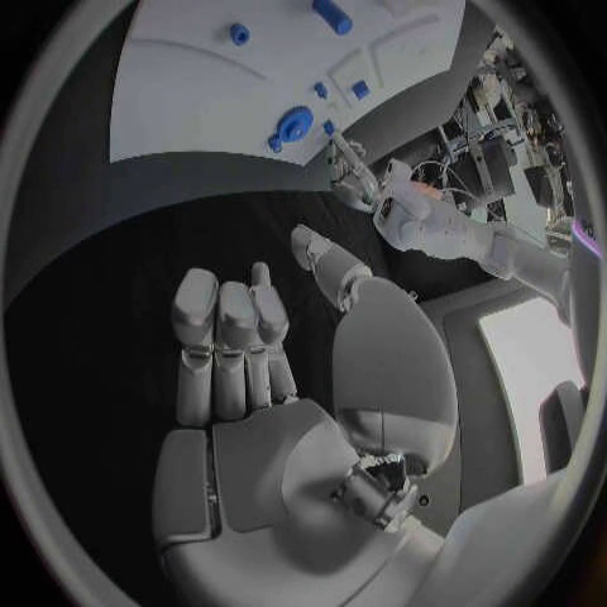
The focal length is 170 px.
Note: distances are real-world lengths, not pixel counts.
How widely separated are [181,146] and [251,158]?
0.476ft

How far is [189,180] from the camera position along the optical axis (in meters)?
0.212

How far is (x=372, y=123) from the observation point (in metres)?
0.310

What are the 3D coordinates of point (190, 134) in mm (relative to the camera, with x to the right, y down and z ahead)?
(-127, -158, 138)

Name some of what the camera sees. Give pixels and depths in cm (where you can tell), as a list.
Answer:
- disc (295, 125): 20.4 cm
- board (190, 103)

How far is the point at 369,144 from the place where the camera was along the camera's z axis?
43.4 cm

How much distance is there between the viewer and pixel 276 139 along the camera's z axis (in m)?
0.226

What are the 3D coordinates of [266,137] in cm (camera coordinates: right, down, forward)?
(-5.2, -21.4, 22.3)

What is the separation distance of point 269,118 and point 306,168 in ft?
0.869

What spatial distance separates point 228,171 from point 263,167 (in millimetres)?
87

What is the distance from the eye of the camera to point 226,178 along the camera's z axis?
10.92 inches

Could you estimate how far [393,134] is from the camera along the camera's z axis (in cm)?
40.5

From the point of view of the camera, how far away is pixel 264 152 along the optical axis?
261mm

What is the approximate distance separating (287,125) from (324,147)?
0.637ft

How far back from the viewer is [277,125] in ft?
0.683
